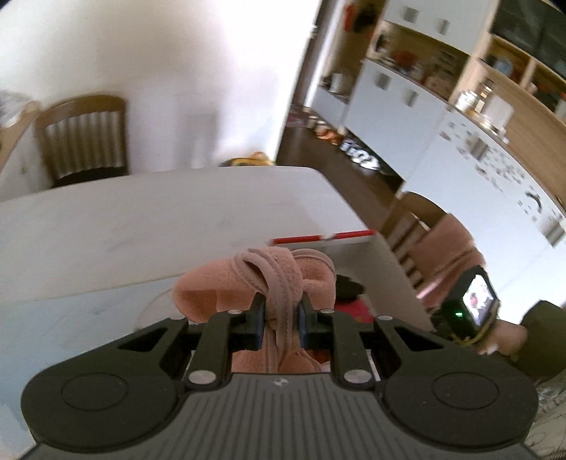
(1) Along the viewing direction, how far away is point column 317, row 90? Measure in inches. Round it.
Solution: In camera coordinates, point column 317, row 90 has a depth of 111 inches.
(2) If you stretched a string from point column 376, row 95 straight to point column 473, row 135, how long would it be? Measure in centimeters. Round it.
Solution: The vector from point column 376, row 95 to point column 473, row 135 has a length of 102 centimeters.
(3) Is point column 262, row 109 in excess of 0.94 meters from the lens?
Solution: Yep.
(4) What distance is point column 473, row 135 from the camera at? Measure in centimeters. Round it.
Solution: From the lens, point column 473, row 135 is about 142 centimeters away.
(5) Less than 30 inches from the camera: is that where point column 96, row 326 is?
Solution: Yep.
